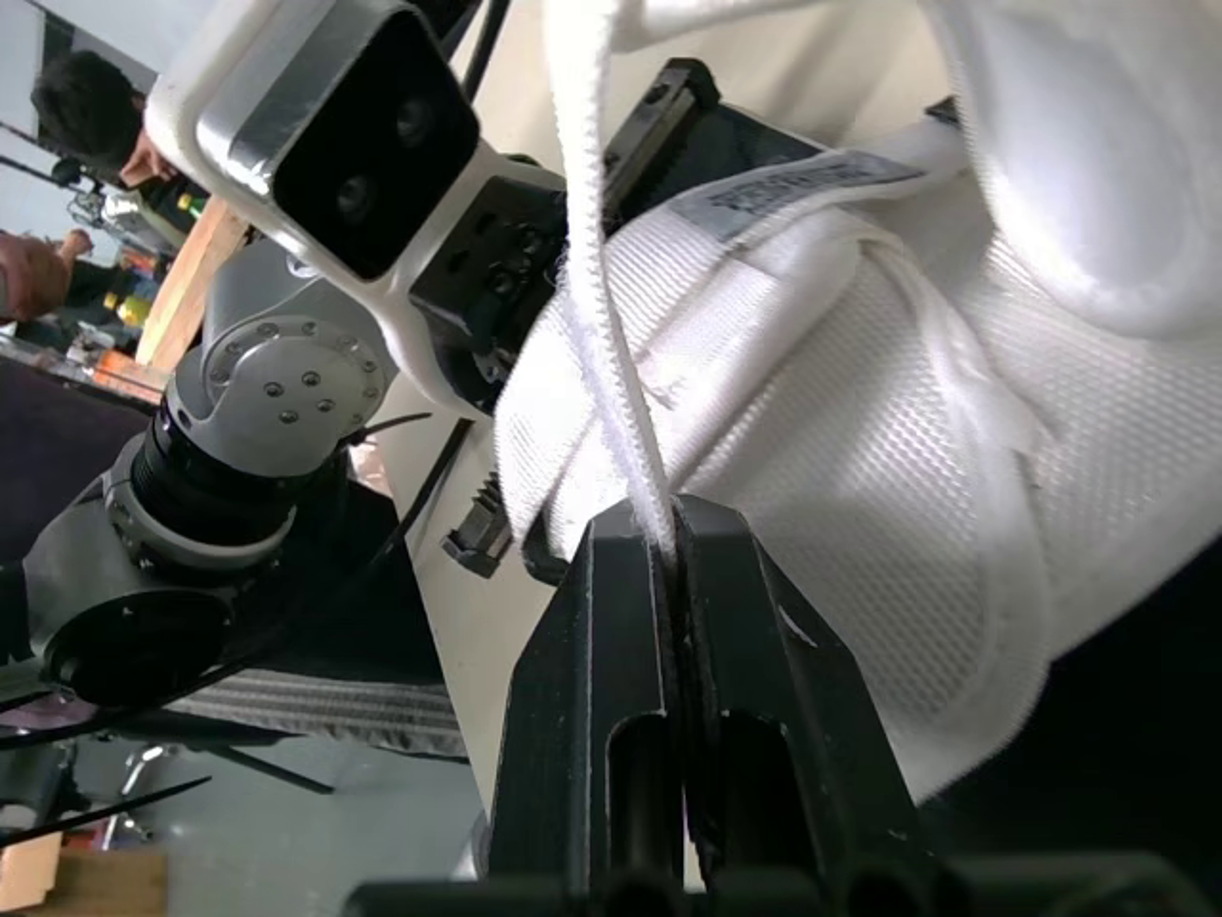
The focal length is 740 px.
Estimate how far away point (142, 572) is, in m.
0.247
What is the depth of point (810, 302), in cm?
10.6
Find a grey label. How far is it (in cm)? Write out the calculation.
Position in the image: (732, 209)
Edges: (692, 222), (882, 158)
Apparent span = √((882 − 692)² + (222 − 158)²) = 200 px
Real span ≈ 3.4 cm
Distance from the camera = focal length × real span ÷ apparent span = 740 × 3.4 ÷ 200 = 12.6 cm
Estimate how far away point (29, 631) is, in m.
0.235
